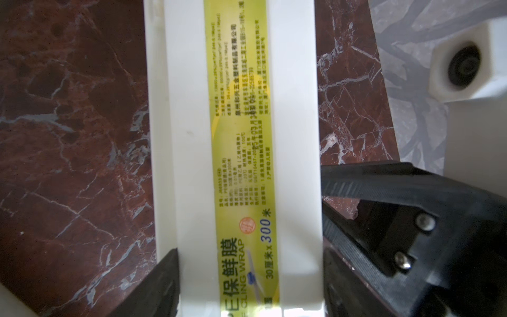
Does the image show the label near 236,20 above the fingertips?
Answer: yes
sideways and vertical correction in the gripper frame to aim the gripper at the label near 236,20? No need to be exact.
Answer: 0.01 m to the left; 0.10 m up
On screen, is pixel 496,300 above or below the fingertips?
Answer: below
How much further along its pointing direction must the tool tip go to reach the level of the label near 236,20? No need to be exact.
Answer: 0.04 m
